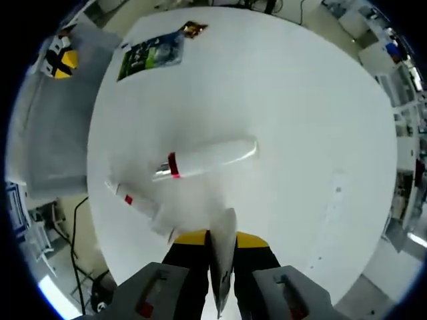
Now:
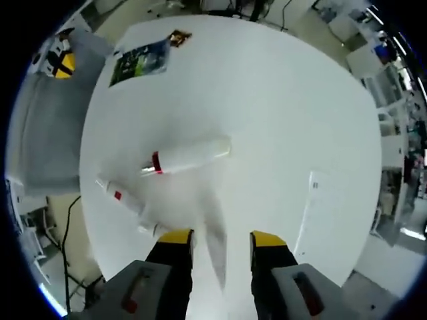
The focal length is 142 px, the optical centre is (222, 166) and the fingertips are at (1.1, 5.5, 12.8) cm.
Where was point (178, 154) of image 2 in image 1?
[197, 156]
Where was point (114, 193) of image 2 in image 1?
[124, 196]
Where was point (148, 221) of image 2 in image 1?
[162, 227]
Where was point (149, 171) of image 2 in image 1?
[164, 174]
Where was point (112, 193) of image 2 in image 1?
[122, 197]
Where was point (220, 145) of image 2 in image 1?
[244, 146]
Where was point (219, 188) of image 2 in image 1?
[239, 192]
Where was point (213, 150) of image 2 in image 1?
[236, 151]
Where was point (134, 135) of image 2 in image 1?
[146, 134]
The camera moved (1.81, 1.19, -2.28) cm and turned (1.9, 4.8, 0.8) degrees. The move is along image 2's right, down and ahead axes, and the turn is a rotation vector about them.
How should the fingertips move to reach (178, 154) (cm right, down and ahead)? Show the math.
Same point in image 1: (197, 156)
Lens distortion: small
With the camera's turn undone = (197, 156) rotated by (-1.9, -4.8, -0.8) degrees = (184, 161)
Parallax in y = 161 - 154 = 7 px, too small to triangulate
Depth ≈ 21.5 cm
Right of the camera ≈ -6.9 cm
Down from the camera ≈ -1.9 cm
From the fingertips = (right, down, depth) - fingertips = (-6.9, -1.9, 21.5) - (1.1, 5.5, 12.8) = (-8.0, -7.4, 8.7) cm
Would the fingertips close on that exact spot? no
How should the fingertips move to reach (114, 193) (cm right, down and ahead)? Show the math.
Same point in image 1: (124, 196)
Lens distortion: noticeable, but triangulation still works here
With the camera's turn undone = (124, 196) rotated by (-1.9, -4.8, -0.8) degrees = (105, 205)
Parallax in y = 205 - 193 = 12 px
Pixels from centre = 205 - 166 = 39 px
Depth = (focal length × move down - pixels from centre × move ahead) / parallax = (142 × 1.19 - 39 × (-2.28)) / 12 = (168.98 - (-88.92)) / 12 = 257.9 / 12 = 21.5 cm
Right of the camera ≈ -21.2 cm
Down from the camera ≈ 5.2 cm
From the fingertips = (right, down, depth) - fingertips = (-21.2, 5.2, 21.5) - (1.1, 5.5, 12.8) = (-22.3, -0.3, 8.7) cm
Would the fingertips close on that exact spot? no
